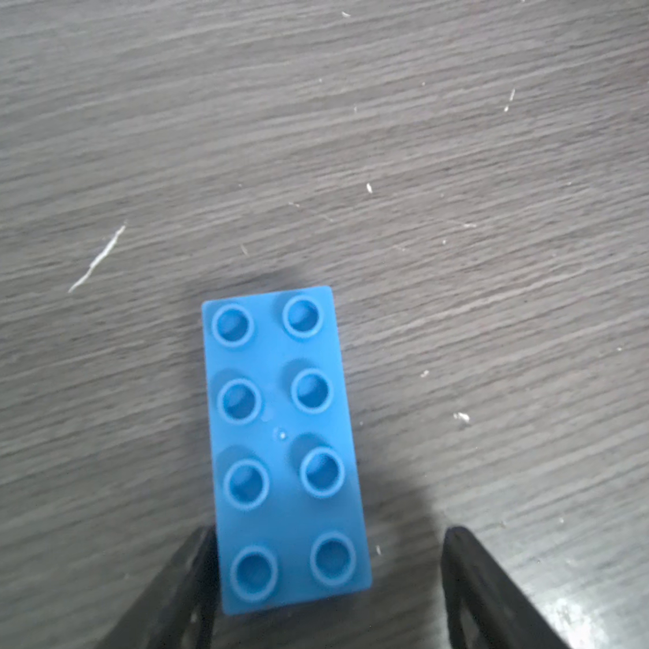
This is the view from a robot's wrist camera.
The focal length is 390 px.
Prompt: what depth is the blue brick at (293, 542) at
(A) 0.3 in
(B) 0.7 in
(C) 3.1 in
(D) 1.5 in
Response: C

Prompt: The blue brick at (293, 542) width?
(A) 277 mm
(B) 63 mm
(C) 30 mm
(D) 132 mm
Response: C

